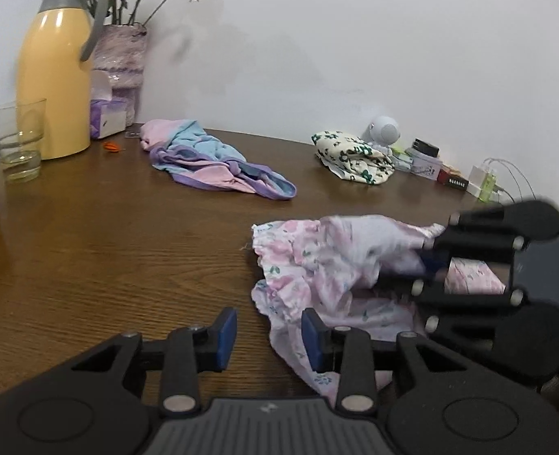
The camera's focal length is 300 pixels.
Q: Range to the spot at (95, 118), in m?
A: The spot at (95, 118) is at a depth of 0.468 m.
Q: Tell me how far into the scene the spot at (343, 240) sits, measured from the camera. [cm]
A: In camera coordinates, the spot at (343, 240) has a depth of 19.1 cm.
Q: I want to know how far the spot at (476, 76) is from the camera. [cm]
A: Along the camera's viewing axis, the spot at (476, 76) is 74.1 cm out.
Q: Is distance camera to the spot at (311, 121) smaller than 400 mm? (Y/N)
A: N
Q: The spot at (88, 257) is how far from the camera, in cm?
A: In this image, the depth of the spot at (88, 257) is roughly 21.7 cm.
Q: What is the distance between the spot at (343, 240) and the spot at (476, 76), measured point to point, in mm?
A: Going straight from the spot at (343, 240) to the spot at (476, 76) covers 959 mm.
